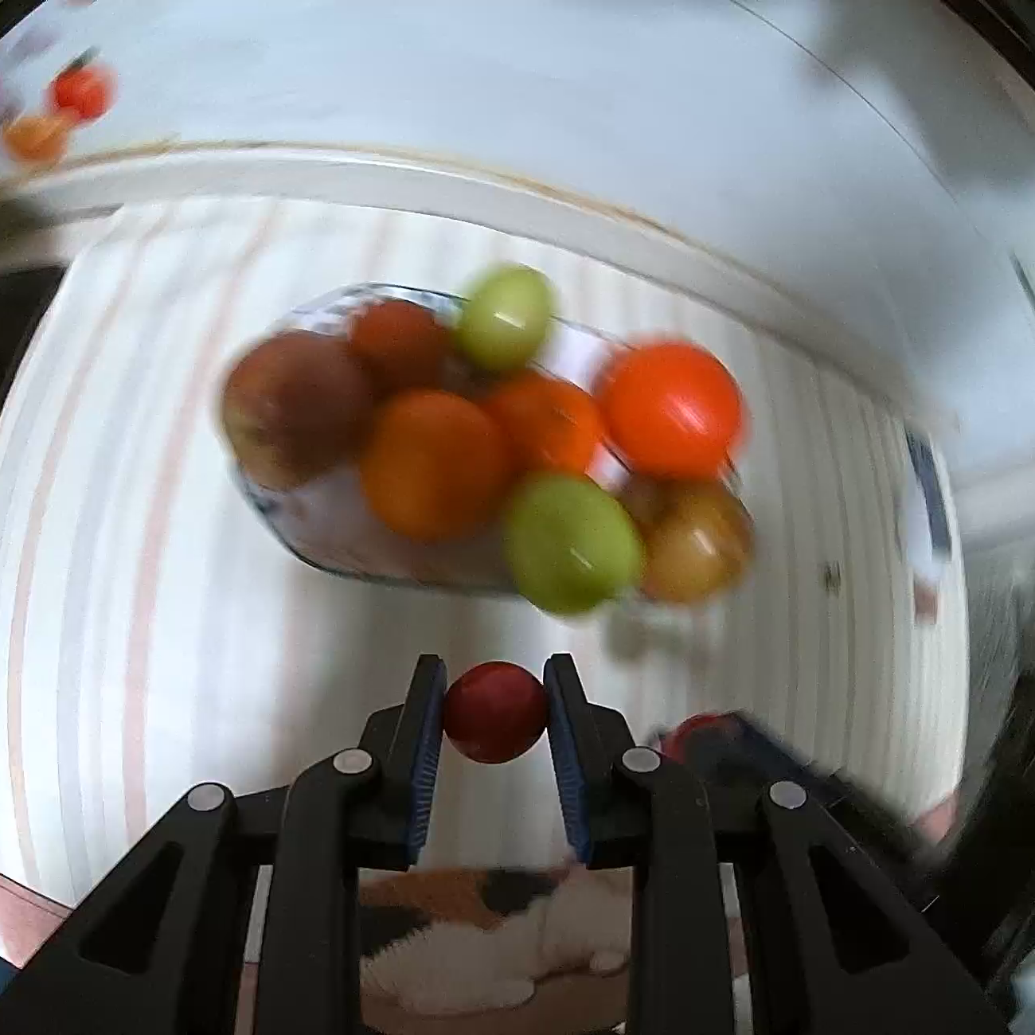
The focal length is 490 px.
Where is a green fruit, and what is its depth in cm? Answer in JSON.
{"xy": [572, 542], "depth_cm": 19.1}
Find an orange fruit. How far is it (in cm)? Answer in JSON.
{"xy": [436, 462], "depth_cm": 19.0}
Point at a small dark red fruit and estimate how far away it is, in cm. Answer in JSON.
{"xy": [496, 713], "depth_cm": 10.7}
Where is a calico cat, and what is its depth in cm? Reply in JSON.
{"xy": [488, 924], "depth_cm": 21.0}
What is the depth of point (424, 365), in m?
0.204
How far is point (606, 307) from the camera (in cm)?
31.0
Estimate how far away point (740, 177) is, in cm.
22.3
